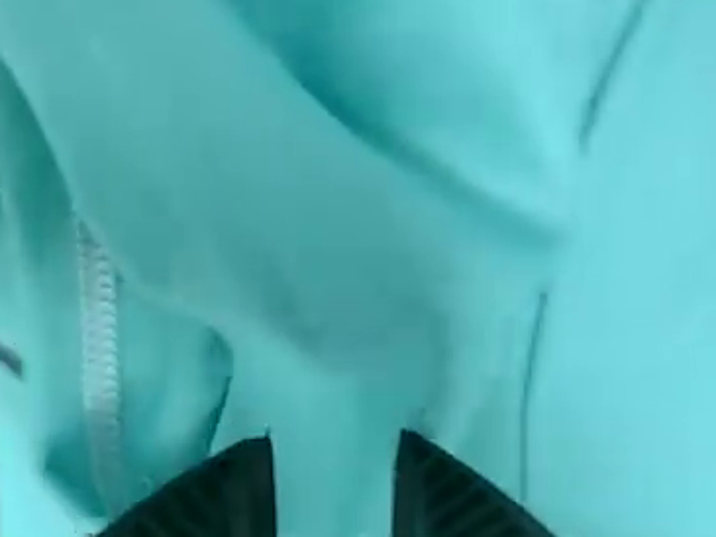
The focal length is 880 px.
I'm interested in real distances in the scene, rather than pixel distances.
Q: Calculate the distance from the point at (254, 481) to the point at (532, 526).
A: 3.8cm
Q: the point at (620, 471) vs the point at (532, 526), which is further away
A: the point at (620, 471)
Q: camera to the point at (254, 481) distance pls
A: 12.0cm
Q: The point at (514, 394) and the point at (269, 512): which of them is farther from the lens?
A: the point at (514, 394)
